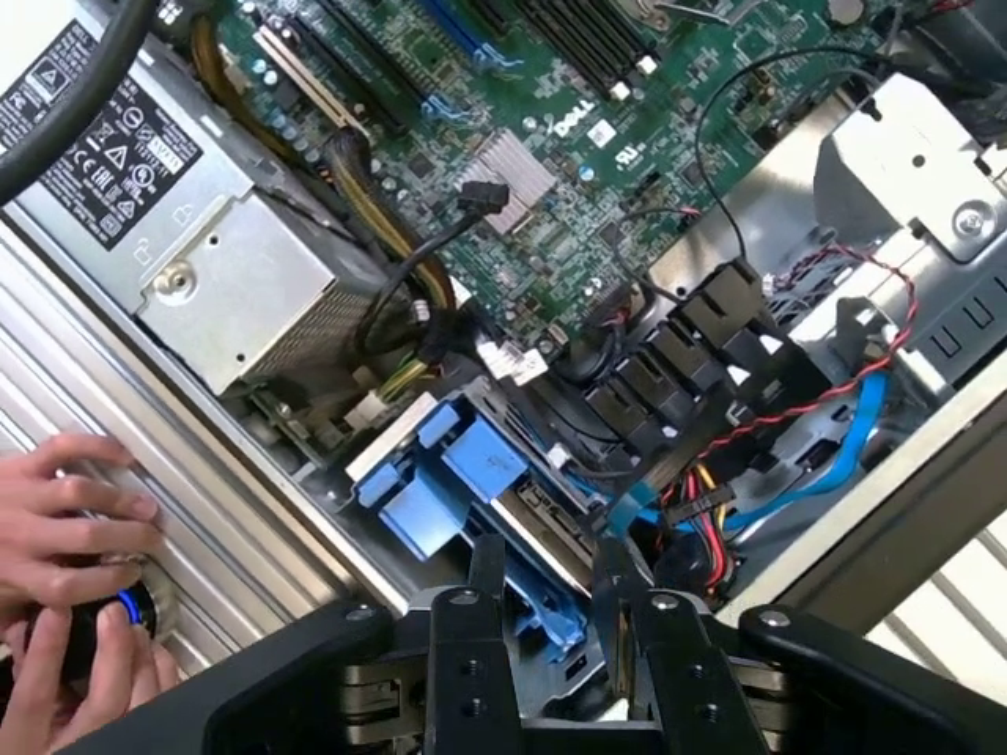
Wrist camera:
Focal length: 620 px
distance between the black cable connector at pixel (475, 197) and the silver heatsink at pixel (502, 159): 61mm
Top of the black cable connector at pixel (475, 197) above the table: 84mm
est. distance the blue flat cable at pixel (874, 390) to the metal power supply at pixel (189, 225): 262mm
